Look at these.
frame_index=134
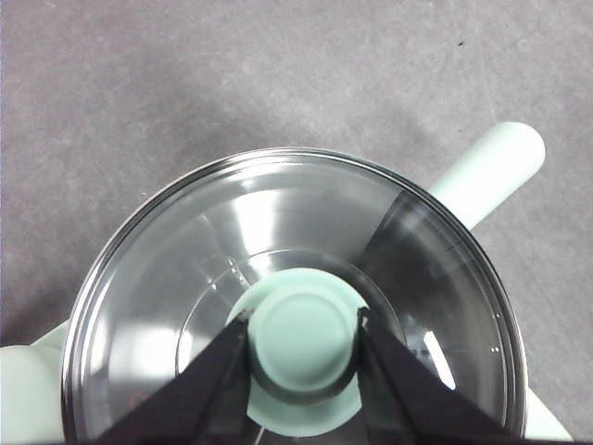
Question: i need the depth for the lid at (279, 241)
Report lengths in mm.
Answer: 188 millimetres

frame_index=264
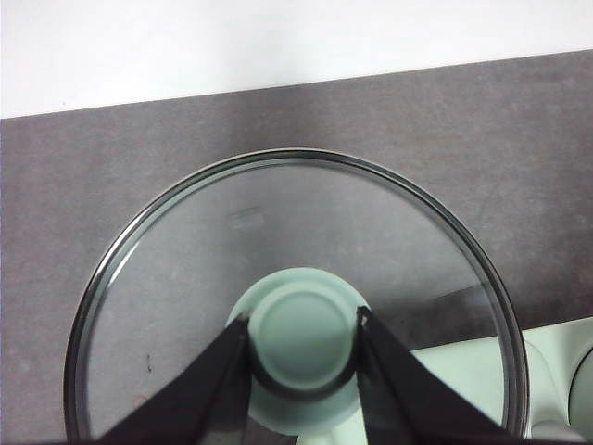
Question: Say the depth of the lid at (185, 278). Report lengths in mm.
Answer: 390 millimetres

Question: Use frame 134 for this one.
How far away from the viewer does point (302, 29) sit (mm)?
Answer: 375 millimetres

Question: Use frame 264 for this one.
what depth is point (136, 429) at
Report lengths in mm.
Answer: 70 millimetres

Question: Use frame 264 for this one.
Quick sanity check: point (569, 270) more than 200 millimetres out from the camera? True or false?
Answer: true

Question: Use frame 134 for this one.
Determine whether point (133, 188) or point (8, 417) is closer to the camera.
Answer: point (8, 417)

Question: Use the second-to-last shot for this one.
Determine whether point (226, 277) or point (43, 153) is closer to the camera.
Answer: point (226, 277)

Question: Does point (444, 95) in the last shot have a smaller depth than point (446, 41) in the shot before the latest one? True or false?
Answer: false

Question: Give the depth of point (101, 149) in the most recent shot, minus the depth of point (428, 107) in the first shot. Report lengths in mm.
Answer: 96 millimetres

